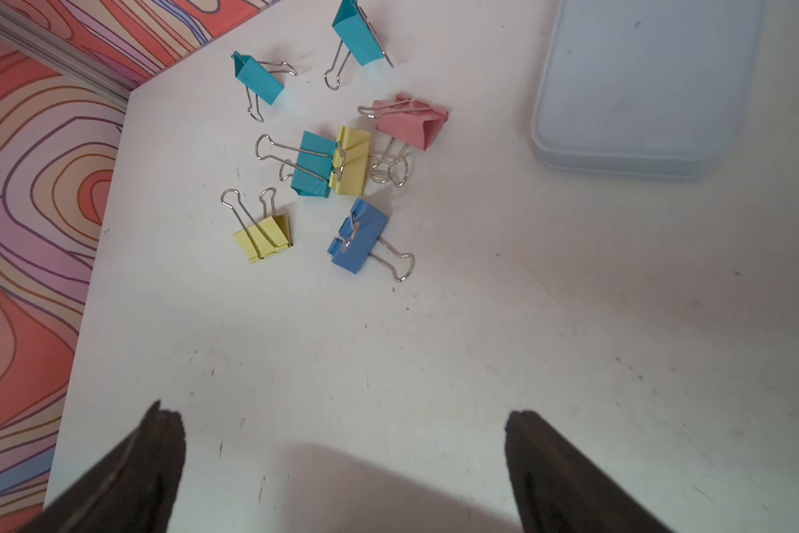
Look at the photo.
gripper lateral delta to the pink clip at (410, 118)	43mm to the right
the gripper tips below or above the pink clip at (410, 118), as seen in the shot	Below
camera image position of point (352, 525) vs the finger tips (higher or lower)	Lower
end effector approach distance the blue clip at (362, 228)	184mm
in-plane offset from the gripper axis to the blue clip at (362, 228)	7mm to the right; 29mm down
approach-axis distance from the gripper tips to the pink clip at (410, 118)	212mm
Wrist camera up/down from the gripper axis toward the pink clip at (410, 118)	Up
